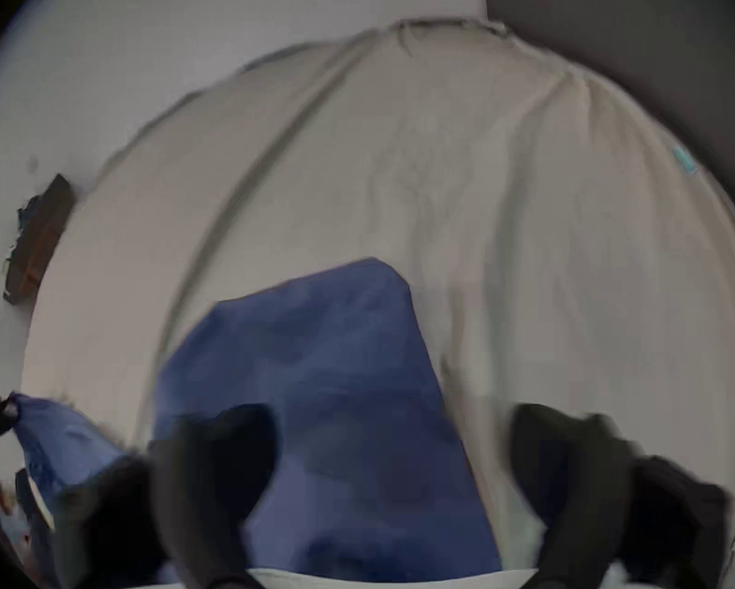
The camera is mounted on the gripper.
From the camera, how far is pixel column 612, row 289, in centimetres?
It's roughly 10.9 centimetres from the lens.

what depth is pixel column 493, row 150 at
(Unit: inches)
About 7.0 inches.

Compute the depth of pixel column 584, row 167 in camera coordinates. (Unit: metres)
Roughly 0.153 metres from the viewpoint.

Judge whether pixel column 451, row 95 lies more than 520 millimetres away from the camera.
No.

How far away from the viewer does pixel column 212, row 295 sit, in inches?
Roughly 6.7 inches from the viewpoint.

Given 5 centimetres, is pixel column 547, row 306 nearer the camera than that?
No.

